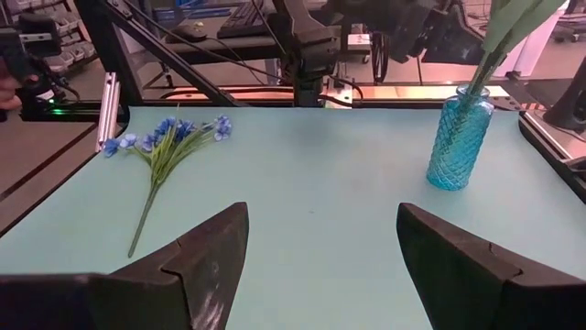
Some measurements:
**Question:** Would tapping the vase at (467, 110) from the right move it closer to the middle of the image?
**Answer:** Yes

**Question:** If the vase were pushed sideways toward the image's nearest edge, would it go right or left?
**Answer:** Right

